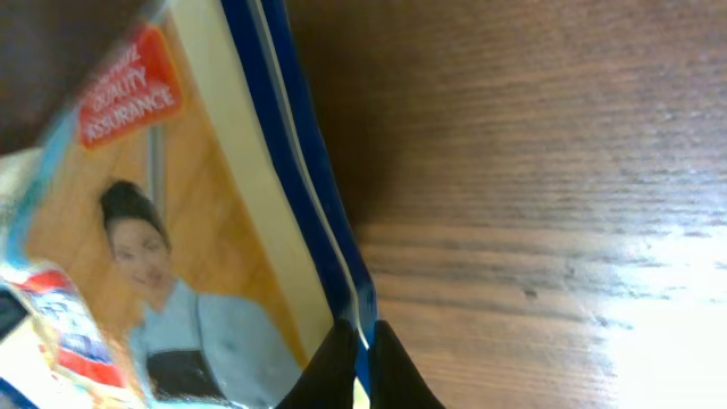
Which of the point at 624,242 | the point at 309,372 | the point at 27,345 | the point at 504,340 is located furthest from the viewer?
the point at 27,345

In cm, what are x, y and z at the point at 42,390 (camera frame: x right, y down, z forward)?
(-13.1, 7.7, 15.1)

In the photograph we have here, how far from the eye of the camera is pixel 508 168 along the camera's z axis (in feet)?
0.305

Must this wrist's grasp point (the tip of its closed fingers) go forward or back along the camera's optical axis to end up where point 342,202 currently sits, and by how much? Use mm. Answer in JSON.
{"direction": "forward", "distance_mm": 18}

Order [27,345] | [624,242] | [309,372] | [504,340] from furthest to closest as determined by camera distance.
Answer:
[27,345]
[504,340]
[624,242]
[309,372]

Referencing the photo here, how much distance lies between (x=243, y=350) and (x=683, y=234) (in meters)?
0.111

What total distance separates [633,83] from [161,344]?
134 mm

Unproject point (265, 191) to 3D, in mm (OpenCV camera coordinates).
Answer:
(-23, -3, 89)

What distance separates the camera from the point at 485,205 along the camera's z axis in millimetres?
98

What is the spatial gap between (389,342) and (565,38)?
2.98 inches

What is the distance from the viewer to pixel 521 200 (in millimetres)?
95

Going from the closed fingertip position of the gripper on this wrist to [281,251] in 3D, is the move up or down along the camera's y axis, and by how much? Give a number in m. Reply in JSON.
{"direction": "up", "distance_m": 0.023}

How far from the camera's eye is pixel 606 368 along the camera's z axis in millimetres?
104

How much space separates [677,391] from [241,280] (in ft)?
0.398

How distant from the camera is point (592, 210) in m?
0.090

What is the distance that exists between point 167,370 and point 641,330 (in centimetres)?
13.1

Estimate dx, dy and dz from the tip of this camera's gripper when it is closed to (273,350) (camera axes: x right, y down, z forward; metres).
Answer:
(-0.022, 0.003, 0.000)

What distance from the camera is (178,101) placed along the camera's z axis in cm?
8.1

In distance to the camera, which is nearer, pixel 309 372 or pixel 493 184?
pixel 309 372

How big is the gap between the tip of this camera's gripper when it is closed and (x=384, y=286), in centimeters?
2.7

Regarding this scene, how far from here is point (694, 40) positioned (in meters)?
0.072

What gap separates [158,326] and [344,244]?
2.22 inches

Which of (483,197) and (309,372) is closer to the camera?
(309,372)

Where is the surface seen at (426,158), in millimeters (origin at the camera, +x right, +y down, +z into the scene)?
(18, -12, 99)

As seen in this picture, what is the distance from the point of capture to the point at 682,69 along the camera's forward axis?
0.074m

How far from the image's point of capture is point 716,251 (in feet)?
0.277
